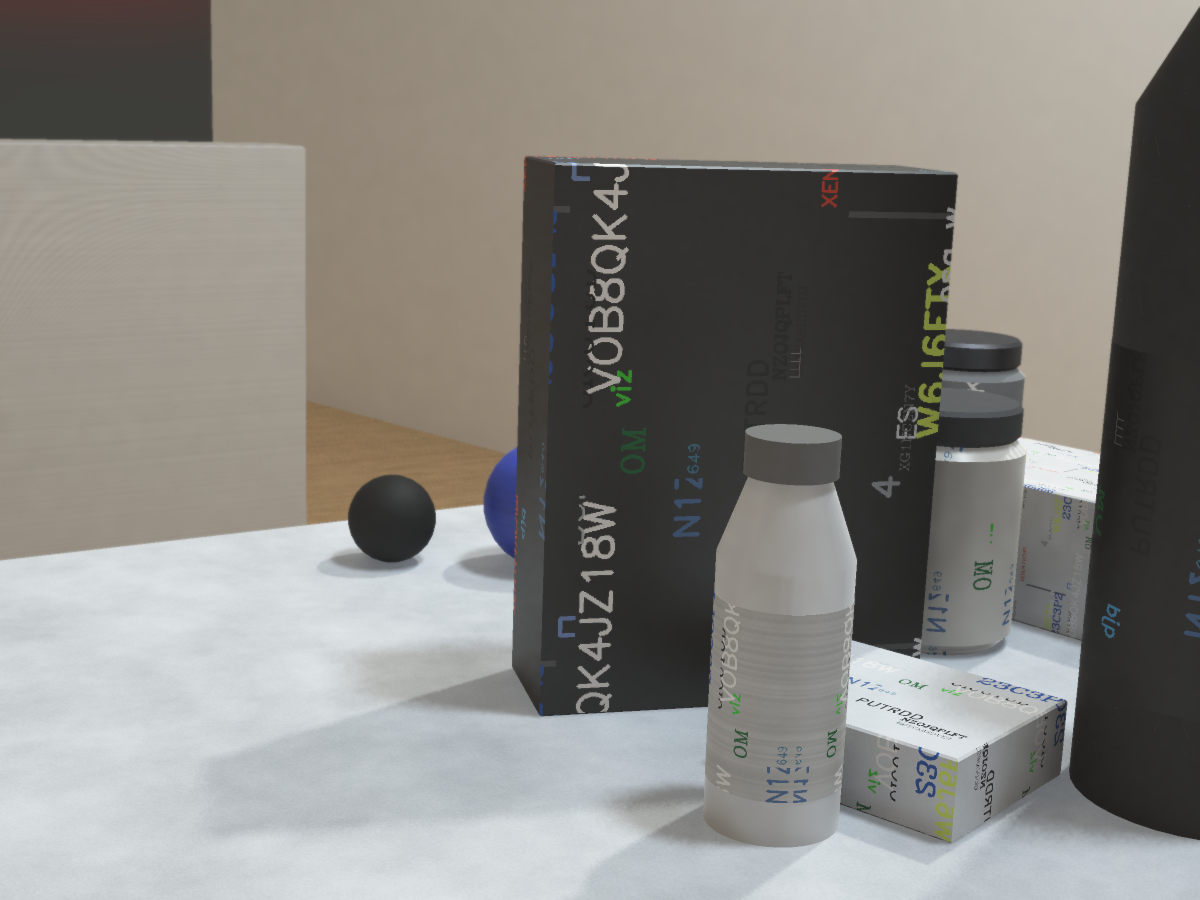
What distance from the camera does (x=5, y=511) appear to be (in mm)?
2765

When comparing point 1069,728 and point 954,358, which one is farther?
point 954,358

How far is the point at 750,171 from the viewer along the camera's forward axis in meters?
0.600

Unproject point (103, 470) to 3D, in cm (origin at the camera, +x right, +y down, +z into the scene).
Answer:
(-84.6, 3.5, 284.1)

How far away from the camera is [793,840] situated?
52.4 centimetres

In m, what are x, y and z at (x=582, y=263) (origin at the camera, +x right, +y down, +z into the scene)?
(-0.006, -0.066, 0.593)

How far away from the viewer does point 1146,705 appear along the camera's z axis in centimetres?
54.3

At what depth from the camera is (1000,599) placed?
2.331 ft

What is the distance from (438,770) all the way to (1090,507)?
321mm

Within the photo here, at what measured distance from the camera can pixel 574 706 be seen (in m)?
0.628

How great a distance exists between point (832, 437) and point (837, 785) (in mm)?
112

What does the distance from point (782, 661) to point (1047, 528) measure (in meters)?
0.275

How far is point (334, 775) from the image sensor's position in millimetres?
567

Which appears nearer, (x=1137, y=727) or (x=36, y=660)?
(x=1137, y=727)

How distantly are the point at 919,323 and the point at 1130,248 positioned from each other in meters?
0.105

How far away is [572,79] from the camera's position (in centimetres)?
430.0
